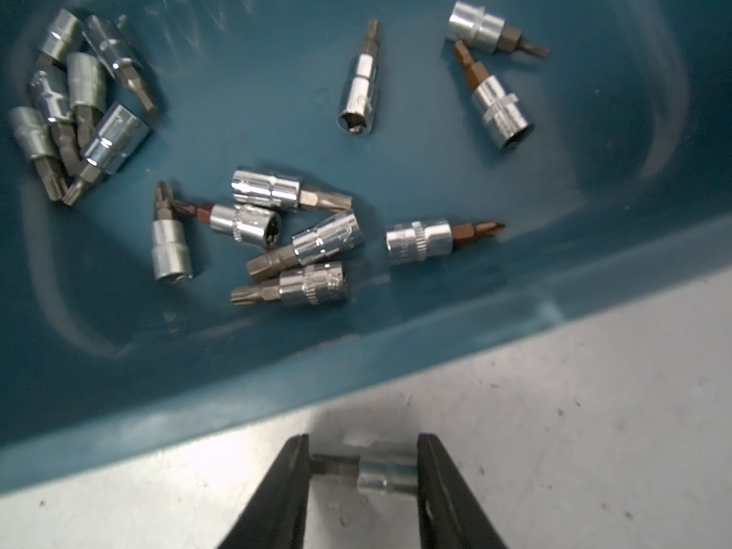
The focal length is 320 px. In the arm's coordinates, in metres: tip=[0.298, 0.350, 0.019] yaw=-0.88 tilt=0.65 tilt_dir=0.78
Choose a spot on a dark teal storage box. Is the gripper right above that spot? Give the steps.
Dark teal storage box: pixel (661, 178)
Where the gripper would land: (367, 453)
Offset right in the image: about 0.092 m
Offset up in the image: about 0.078 m
Image right, in the arm's axes = (cos(yaw), sin(yaw)) = (cos(-0.88), sin(-0.88)) = (0.637, -0.771)
Image up, in the arm's axes = (-sin(yaw), cos(yaw)) = (0.771, 0.637)
Move = offset right * image right + offset up * image up = 0.092 * (0.637, -0.771) + 0.078 * (0.771, 0.637) = (0.119, -0.021) m
New position = tip + move = (0.298, 0.350) + (0.119, -0.021) = (0.417, 0.329) m
Distance to move = sqrt(0.119^2 + (-0.021)^2) = 0.121 m
Lined up (within 0.02 m)? 0.121 >= 0.02, so no
